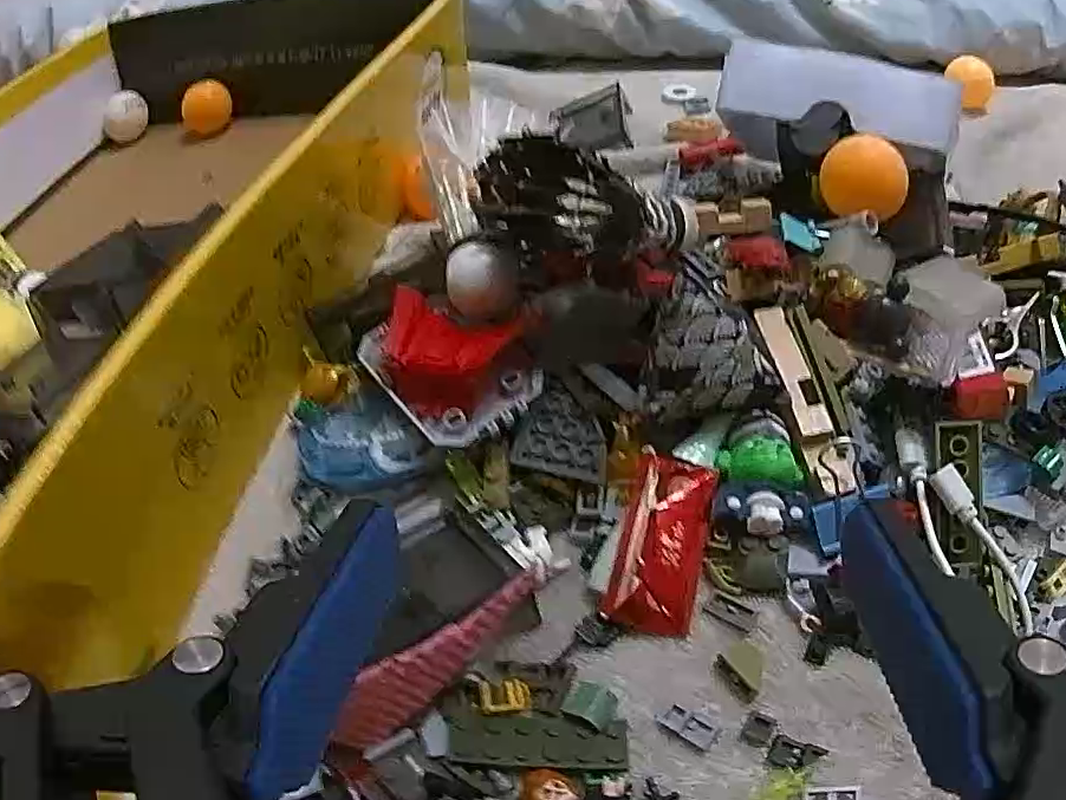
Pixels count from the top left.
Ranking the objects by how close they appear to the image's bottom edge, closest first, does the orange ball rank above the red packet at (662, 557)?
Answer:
No.
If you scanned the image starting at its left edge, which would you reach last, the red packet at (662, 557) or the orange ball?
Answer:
The orange ball.
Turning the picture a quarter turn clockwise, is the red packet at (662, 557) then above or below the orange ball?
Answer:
Above.
